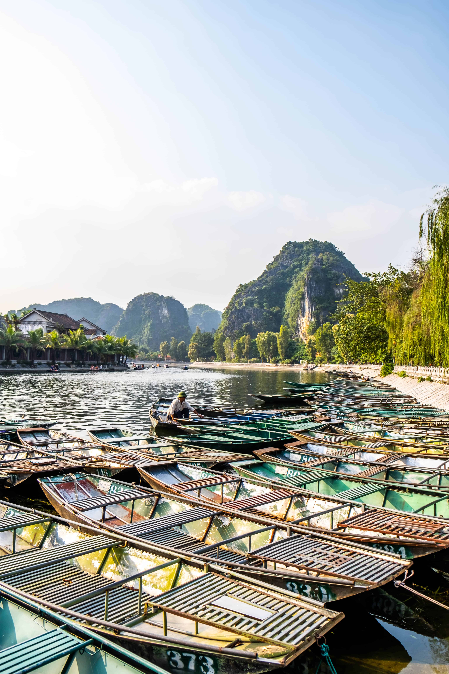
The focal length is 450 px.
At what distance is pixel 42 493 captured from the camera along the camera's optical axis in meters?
9.45

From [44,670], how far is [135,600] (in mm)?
1060

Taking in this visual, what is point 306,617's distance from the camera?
11.9 feet

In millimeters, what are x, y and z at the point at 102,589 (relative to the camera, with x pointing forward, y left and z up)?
(4008, 1083, -2237)

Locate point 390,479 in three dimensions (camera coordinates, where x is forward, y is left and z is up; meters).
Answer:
(8.73, -3.20, -2.75)

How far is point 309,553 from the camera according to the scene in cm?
484

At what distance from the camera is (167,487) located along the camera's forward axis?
7.62m

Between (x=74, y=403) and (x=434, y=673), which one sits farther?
(x=74, y=403)

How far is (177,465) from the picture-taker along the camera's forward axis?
9117 mm

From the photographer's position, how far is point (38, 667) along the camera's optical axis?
306 centimetres

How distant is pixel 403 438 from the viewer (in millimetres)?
12344

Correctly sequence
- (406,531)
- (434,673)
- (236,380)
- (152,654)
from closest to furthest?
(152,654) < (434,673) < (406,531) < (236,380)

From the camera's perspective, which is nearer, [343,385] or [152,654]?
[152,654]

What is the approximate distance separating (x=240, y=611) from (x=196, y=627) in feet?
1.24

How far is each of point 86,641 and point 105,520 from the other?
3.71m

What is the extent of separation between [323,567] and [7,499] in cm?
750

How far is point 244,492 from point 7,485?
492 cm

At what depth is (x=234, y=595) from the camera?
12.9ft

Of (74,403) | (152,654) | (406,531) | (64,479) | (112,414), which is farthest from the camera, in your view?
(74,403)

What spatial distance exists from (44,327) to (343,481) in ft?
233

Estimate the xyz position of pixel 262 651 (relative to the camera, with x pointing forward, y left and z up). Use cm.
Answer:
(331, -28, -230)

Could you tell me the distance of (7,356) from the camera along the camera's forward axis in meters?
59.4

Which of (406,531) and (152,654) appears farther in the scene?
(406,531)
